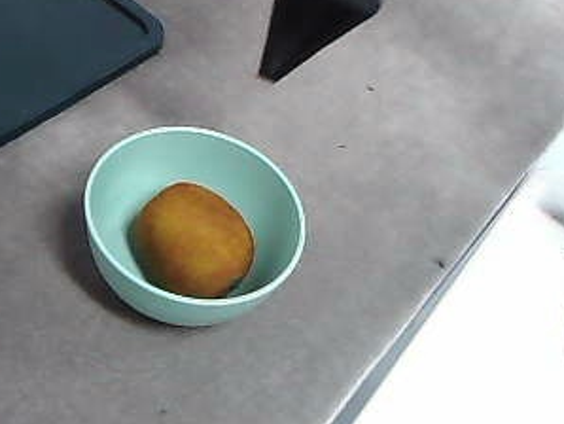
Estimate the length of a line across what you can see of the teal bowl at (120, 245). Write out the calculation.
Actual size ~ 11.9 cm
Edge pixels: (171, 128), (220, 324)
Apparent size = sqrt((220 - 171)**2 + (324 - 128)**2) = 202 px
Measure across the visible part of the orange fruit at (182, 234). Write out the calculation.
Actual size ~ 6.8 cm
Edge pixels: (149, 201), (234, 286)
Apparent size = sqrt((234 - 149)**2 + (286 - 201)**2) = 120 px
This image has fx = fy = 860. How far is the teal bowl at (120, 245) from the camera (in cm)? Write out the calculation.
Distance from the camera = focal length * actual size / apparent size = 860 * 11.9 / 202 = 50.7 cm
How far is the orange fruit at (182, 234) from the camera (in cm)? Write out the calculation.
Distance from the camera = focal length * actual size / apparent size = 860 * 6.8 / 120 = 48.7 cm
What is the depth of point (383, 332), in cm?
50.3
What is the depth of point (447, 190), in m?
0.601
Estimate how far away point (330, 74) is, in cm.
66.1
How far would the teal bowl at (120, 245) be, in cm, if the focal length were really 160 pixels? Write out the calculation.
Distance from the camera = focal length * actual size / apparent size = 160 * 11.9 / 202 = 9.4 cm
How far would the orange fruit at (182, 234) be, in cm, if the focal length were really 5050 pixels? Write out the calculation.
Distance from the camera = focal length * actual size / apparent size = 5050 * 6.8 / 120 = 286.2 cm
